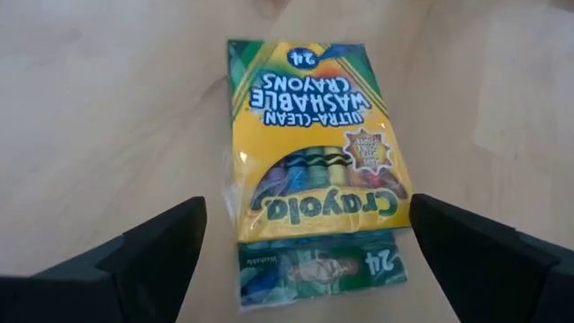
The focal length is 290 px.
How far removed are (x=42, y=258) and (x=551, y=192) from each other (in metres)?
0.252

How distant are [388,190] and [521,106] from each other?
5.96 inches

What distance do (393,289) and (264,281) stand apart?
0.056 m

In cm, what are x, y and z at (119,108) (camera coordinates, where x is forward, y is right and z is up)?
(14.8, -8.5, 2.7)

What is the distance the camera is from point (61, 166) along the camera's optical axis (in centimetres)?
13.0

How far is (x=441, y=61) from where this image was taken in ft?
0.671

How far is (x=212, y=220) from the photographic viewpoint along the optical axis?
0.129 meters

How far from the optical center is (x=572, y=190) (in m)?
0.169

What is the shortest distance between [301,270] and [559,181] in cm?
16.3

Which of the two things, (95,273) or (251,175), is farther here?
(251,175)

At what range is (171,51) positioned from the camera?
0.172 metres

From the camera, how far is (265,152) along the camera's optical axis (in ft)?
0.377

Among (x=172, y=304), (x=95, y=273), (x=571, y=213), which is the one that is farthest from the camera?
(x=571, y=213)

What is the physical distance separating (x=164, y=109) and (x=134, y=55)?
43 millimetres

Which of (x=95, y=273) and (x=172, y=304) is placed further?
(x=172, y=304)

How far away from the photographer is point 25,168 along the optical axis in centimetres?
12.7

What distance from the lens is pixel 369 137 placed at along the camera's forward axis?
126mm

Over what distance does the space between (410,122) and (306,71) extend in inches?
2.99

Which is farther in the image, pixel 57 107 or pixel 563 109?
pixel 563 109

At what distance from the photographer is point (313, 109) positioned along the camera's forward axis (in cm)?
12.8

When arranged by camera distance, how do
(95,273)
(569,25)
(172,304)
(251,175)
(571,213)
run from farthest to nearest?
1. (569,25)
2. (571,213)
3. (251,175)
4. (172,304)
5. (95,273)

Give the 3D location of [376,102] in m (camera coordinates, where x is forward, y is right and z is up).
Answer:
(0.136, 0.041, 0.027)

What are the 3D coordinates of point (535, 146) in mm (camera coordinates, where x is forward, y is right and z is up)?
(181, 154, 9)
